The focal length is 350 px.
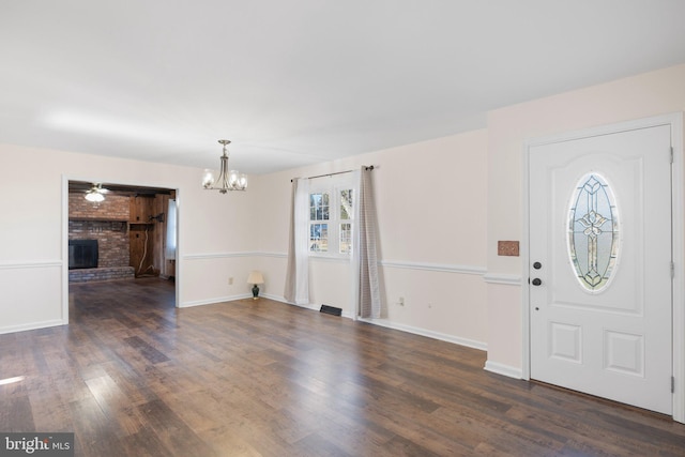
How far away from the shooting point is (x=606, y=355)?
2771 mm

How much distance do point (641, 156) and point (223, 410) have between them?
147 inches

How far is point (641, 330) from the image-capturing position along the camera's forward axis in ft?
8.62

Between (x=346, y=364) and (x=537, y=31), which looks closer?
(x=537, y=31)

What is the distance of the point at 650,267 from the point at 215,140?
14.9 feet

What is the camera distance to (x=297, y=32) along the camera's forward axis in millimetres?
2025

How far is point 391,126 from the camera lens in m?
3.89

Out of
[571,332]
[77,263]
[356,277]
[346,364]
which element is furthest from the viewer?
[77,263]

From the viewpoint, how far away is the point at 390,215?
4941mm

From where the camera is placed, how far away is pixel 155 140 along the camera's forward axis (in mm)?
4383

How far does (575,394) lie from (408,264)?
2.28 meters

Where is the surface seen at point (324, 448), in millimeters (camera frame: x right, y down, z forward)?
(-110, 1374, 2160)

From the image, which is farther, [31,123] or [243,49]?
[31,123]

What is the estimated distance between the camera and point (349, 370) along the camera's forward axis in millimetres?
3375

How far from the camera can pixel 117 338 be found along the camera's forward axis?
172 inches

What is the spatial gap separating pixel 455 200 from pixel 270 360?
9.23 feet

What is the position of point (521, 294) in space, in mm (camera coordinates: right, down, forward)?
(1656, 613, 3201)

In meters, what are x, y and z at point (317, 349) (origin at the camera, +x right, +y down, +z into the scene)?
(-0.29, 1.39, 3.99)

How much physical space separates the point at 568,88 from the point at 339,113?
199cm

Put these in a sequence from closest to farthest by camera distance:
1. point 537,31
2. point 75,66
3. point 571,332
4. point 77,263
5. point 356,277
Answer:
point 537,31, point 75,66, point 571,332, point 356,277, point 77,263

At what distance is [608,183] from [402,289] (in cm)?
267

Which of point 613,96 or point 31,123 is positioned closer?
point 613,96

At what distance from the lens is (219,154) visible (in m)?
5.19
